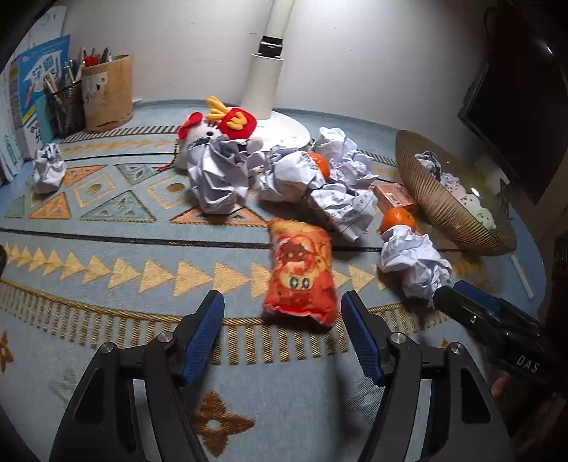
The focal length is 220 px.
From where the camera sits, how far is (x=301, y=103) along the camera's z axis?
1.148 feet

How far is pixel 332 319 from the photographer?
0.133 metres

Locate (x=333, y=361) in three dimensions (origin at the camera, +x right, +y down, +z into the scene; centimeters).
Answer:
(3.5, 8.2, 12.6)

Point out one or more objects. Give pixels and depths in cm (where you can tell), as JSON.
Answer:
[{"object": "lone paper ball", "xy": [49, 172]}, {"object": "Hello Kitty plush", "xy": [220, 126], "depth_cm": 18.7}, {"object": "orange snack bag", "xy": [301, 273], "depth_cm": 13.7}, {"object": "dark monitor", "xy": [514, 117]}]

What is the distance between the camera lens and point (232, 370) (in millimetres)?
110

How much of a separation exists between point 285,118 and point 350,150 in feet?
0.470

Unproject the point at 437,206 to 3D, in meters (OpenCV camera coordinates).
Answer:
(0.180, -0.035, 0.203)

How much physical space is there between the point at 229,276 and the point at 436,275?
16.2 cm

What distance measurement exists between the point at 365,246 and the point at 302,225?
0.074 metres

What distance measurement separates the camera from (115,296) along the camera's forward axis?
11.5cm

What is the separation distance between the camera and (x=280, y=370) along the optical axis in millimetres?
116

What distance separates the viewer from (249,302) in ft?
0.461

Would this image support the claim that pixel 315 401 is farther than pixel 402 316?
No

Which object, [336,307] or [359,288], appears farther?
[359,288]

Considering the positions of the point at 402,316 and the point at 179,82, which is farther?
the point at 179,82

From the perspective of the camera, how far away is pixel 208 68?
274 millimetres

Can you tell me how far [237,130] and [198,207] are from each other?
0.084 metres

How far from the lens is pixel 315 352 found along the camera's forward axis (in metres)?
0.128
